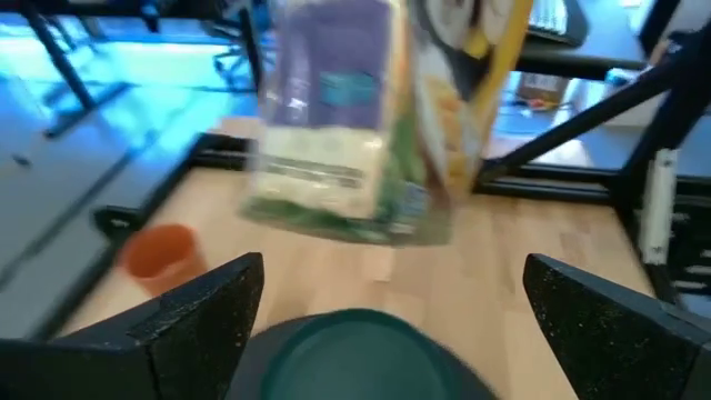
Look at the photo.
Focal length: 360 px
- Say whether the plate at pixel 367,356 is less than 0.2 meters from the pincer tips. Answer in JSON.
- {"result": false}
